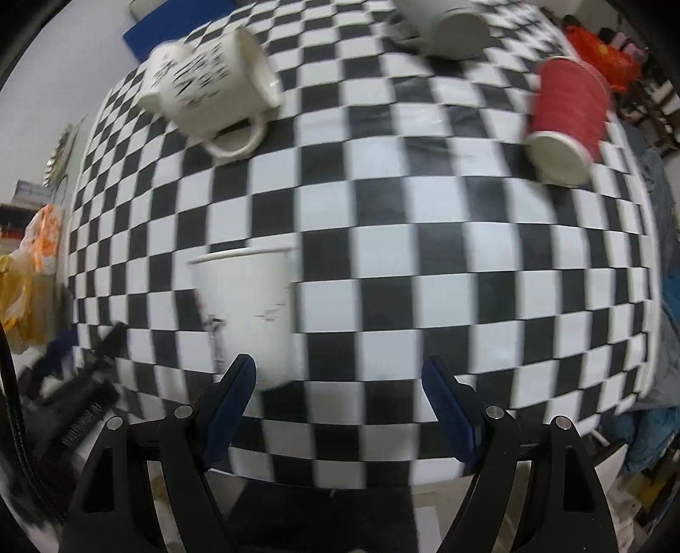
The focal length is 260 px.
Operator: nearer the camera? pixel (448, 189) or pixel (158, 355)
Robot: That's pixel (448, 189).
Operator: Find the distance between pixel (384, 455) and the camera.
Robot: Looks like 0.203 m.
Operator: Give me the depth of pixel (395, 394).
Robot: Estimated at 0.203 m.
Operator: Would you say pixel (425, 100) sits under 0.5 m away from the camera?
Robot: Yes.
